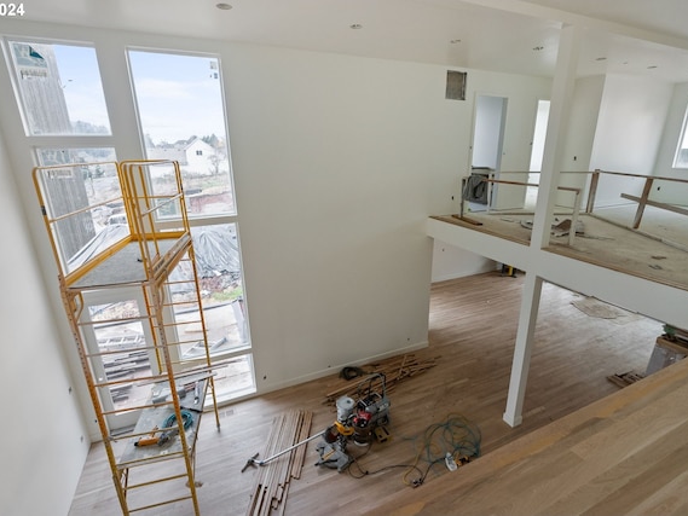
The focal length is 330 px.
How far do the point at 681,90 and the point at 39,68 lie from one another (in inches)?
422

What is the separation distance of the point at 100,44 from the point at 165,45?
611 millimetres

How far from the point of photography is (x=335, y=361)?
578cm

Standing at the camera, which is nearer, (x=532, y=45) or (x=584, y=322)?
(x=532, y=45)

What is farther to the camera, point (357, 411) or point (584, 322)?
point (584, 322)

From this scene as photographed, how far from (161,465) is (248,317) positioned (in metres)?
2.13

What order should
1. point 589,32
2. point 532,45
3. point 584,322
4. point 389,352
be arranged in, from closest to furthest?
point 589,32
point 532,45
point 389,352
point 584,322

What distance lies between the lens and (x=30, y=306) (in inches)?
141

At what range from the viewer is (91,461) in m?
4.33

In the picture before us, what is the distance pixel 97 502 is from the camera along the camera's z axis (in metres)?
3.82

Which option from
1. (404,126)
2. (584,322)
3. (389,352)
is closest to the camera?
(404,126)

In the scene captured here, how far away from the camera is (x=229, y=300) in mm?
4926

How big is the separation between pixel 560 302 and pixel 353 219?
21.3 ft

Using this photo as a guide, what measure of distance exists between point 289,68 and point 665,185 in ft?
27.2

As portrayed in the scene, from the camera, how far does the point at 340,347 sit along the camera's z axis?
5741 mm

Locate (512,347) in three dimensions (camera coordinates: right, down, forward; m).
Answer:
(3.34, 1.77, 6.32)

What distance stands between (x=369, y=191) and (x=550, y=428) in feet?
14.0

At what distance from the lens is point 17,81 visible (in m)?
3.47

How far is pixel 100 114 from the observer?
3799mm

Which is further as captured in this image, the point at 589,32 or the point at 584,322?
the point at 584,322

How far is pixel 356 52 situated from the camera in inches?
176

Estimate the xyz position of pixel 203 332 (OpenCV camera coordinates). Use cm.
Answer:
(-185, 100, 440)

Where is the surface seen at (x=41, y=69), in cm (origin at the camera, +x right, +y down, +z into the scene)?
(-316, -198, 356)
